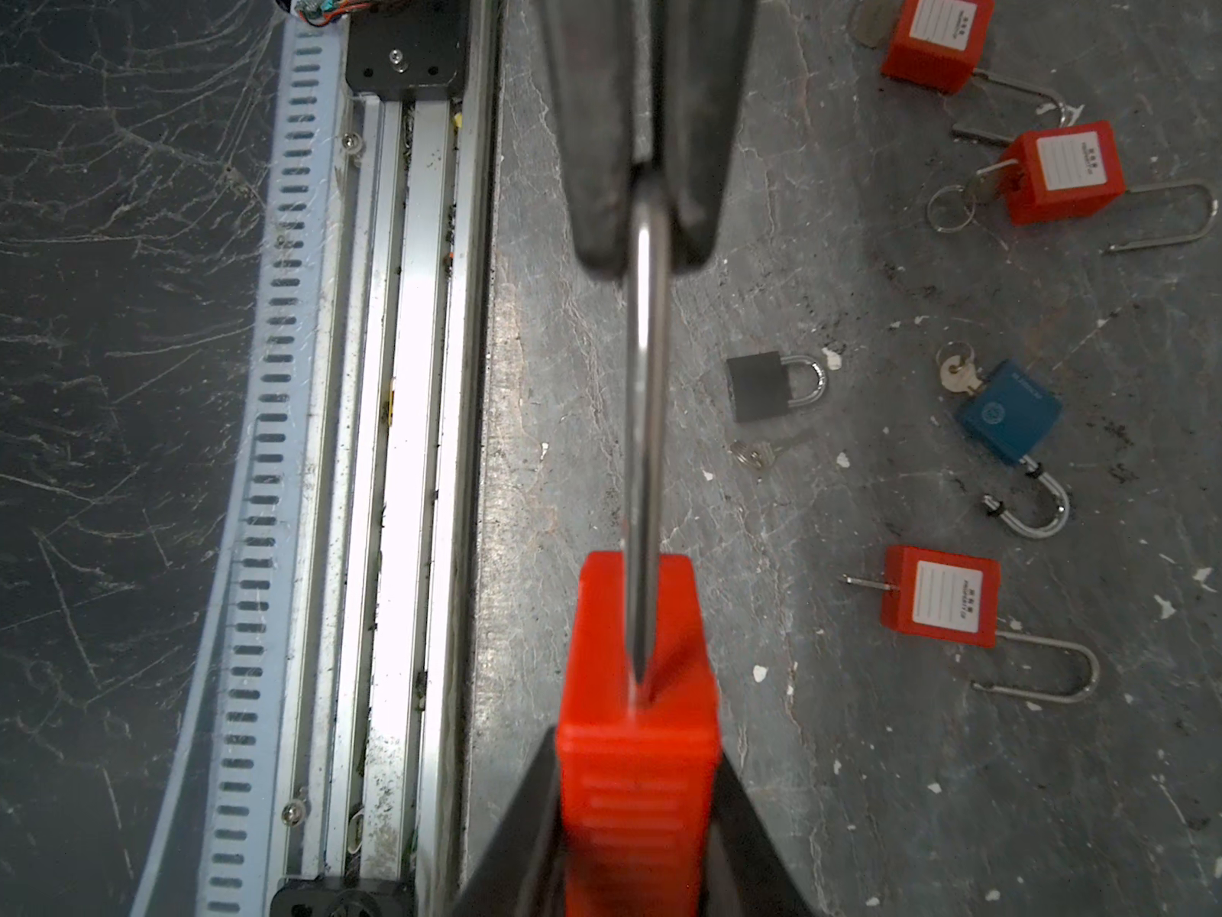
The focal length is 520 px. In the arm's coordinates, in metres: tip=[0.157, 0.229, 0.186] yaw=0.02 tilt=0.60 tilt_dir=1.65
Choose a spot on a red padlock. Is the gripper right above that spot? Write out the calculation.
Red padlock: at (676, 650)
Going straight down, the gripper lands at: (626, 753)
Offset right in the picture ≈ 0.008 m
Offset up in the picture ≈ 0.022 m
Picture right, in the arm's axes = (cos(yaw), sin(yaw)) = (cos(0.02), sin(0.02)) = (1.000, 0.020)
Picture up, in the arm's axes = (-sin(yaw), cos(yaw)) = (-0.020, 1.000)
Move = offset right * picture right + offset up * picture up = 0.008 * (1.000, 0.020) + 0.022 * (-0.020, 1.000) = (0.008, 0.022) m
New position = tip + move = (0.157, 0.229) + (0.008, 0.022) = (0.165, 0.251) m
Distance to move = sqrt(0.008^2 + 0.022^2) = 0.023 m
Lined up (within 0.02 m)? 0.023 >= 0.02, so no
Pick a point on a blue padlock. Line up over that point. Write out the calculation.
Blue padlock: at (1009, 414)
Going straight down, the gripper lands at: (626, 753)
Offset right in the picture ≈ 0.186 m
Offset up in the picture ≈ 0.092 m
Picture right, in the arm's axes = (cos(yaw), sin(yaw)) = (cos(0.02), sin(0.02)) = (1.000, 0.020)
Picture up, in the arm's axes = (-sin(yaw), cos(yaw)) = (-0.020, 1.000)
Move = offset right * picture right + offset up * picture up = 0.186 * (1.000, 0.020) + 0.092 * (-0.020, 1.000) = (0.184, 0.096) m
New position = tip + move = (0.157, 0.229) + (0.184, 0.096) = (0.341, 0.325) m
Distance to move = sqrt(0.184^2 + 0.096^2) = 0.208 m
Lined up already (within 0.02 m)? 0.208 >= 0.02, so no
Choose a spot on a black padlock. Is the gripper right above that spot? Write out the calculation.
Black padlock: at (758, 385)
Going straight down, the gripper lands at: (626, 753)
Offset right in the picture ≈ 0.062 m
Offset up in the picture ≈ 0.109 m
Picture right, in the arm's axes = (cos(yaw), sin(yaw)) = (cos(0.02), sin(0.02)) = (1.000, 0.020)
Picture up, in the arm's axes = (-sin(yaw), cos(yaw)) = (-0.020, 1.000)
Move = offset right * picture right + offset up * picture up = 0.062 * (1.000, 0.020) + 0.109 * (-0.020, 1.000) = (0.060, 0.110) m
New position = tip + move = (0.157, 0.229) + (0.060, 0.110) = (0.217, 0.339) m
Distance to move = sqrt(0.060^2 + 0.110^2) = 0.125 m
Lined up (within 0.02 m)? 0.125 >= 0.02, so no
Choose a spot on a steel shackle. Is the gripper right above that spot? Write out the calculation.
Steel shackle: at (648, 396)
Going straight down, the gripper lands at: (626, 753)
Offset right in the picture ≈ 0.004 m
Offset up in the picture ≈ 0.051 m
Picture right, in the arm's axes = (cos(yaw), sin(yaw)) = (cos(0.02), sin(0.02)) = (1.000, 0.020)
Picture up, in the arm's axes = (-sin(yaw), cos(yaw)) = (-0.020, 1.000)
Move = offset right * picture right + offset up * picture up = 0.004 * (1.000, 0.020) + 0.051 * (-0.020, 1.000) = (0.003, 0.051) m
New position = tip + move = (0.157, 0.229) + (0.003, 0.051) = (0.160, 0.280) m
Distance to move = sqrt(0.003^2 + 0.051^2) = 0.051 m
Lined up (within 0.02 m)? 0.051 >= 0.02, so no
